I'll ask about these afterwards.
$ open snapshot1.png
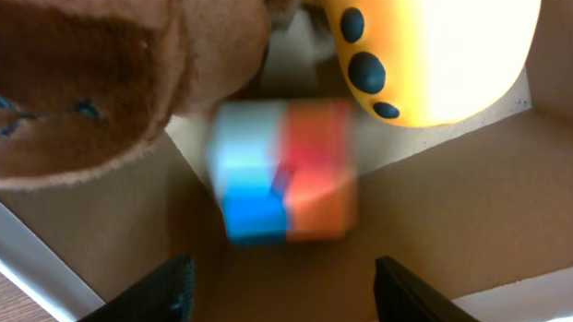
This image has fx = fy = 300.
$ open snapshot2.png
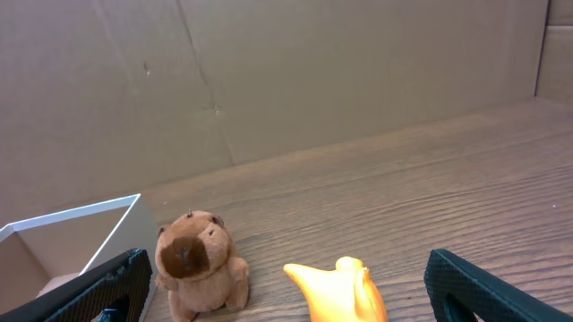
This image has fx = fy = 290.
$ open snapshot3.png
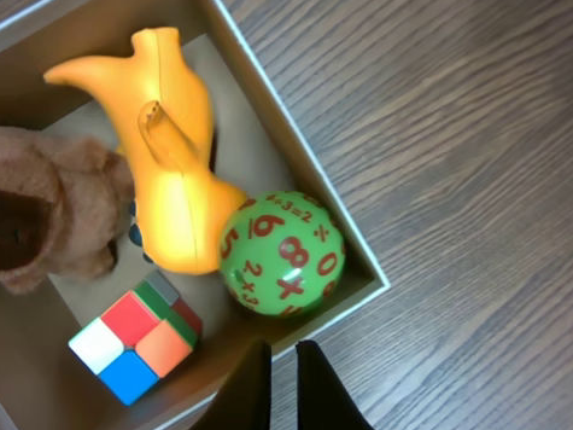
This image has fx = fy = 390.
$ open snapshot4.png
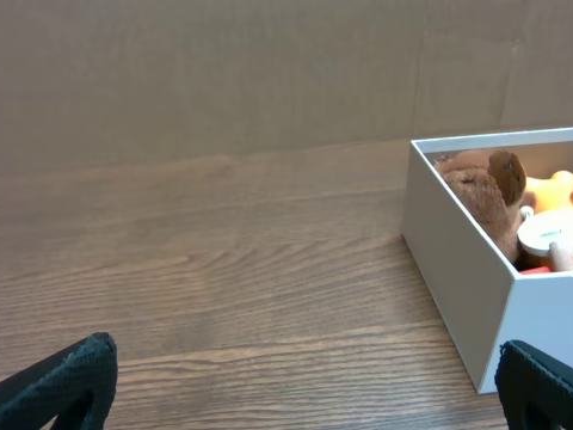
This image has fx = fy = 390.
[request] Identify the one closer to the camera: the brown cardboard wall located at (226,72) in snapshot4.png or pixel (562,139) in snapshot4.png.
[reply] pixel (562,139) in snapshot4.png
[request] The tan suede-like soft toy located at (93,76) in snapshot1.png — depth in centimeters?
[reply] 5.6
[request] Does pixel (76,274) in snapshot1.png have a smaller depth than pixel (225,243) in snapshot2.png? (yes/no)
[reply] Yes
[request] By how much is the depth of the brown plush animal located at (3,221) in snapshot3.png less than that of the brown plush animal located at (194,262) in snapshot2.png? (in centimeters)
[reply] 9.3
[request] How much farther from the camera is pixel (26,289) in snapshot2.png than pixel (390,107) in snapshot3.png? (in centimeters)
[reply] 10.4
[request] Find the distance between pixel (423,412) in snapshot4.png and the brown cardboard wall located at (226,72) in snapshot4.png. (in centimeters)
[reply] 46.9
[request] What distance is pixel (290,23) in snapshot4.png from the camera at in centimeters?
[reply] 50.8
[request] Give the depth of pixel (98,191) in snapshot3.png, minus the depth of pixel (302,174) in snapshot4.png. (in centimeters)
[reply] -32.3
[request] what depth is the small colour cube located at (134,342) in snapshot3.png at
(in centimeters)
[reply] 22.1
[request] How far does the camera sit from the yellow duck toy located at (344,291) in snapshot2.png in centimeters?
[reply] 22.5
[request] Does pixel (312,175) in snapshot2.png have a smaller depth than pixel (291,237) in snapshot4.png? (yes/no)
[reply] No
